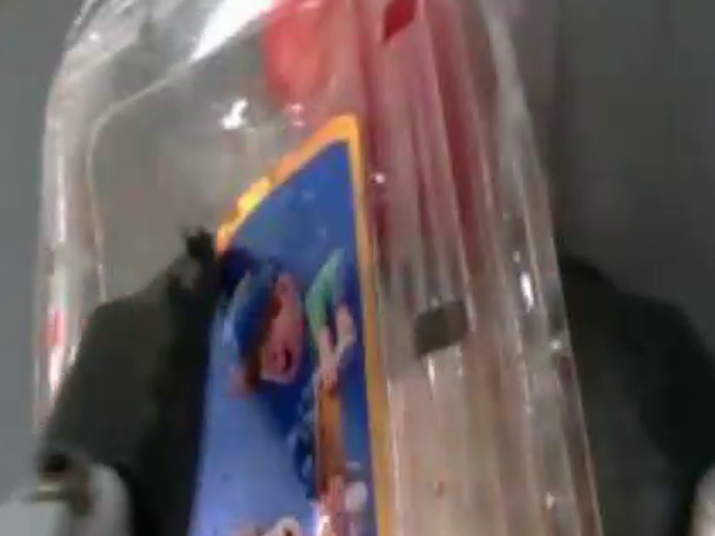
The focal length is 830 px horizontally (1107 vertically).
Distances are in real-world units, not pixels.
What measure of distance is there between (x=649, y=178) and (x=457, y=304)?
0.032 m

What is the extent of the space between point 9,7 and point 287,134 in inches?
5.46

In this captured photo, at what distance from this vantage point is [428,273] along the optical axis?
12.4cm

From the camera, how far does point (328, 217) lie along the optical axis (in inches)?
5.29

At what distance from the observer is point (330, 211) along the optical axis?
13.4cm

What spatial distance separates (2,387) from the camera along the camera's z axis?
0.218 meters

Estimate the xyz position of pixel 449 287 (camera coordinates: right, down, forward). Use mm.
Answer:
(13, 2, 122)

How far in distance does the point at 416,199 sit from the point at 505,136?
0.015 metres

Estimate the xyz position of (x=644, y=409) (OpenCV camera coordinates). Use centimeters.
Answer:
(3.2, 1.2, 9.5)

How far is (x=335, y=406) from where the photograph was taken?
0.127m

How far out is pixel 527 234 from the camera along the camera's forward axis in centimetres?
11.8

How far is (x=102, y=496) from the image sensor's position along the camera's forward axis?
0.283 ft

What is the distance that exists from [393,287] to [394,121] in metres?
0.020

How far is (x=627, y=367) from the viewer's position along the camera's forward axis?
10.1cm

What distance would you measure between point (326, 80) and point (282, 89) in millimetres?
12

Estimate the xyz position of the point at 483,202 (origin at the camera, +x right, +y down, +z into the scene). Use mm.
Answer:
(18, -7, 122)

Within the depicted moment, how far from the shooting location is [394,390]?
0.123 metres
